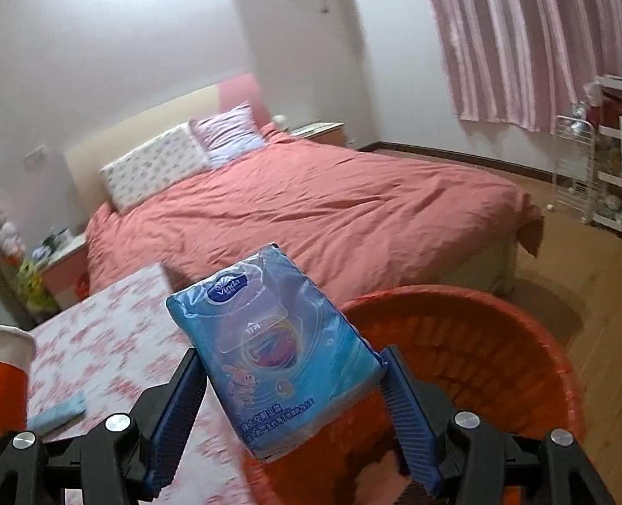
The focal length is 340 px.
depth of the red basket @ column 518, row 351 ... 25.9 cm
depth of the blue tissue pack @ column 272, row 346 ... 10.4 cm
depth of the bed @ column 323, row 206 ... 119.0 cm
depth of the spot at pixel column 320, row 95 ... 267.5 cm
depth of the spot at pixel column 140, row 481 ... 5.5 cm
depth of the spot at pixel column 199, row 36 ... 202.0 cm
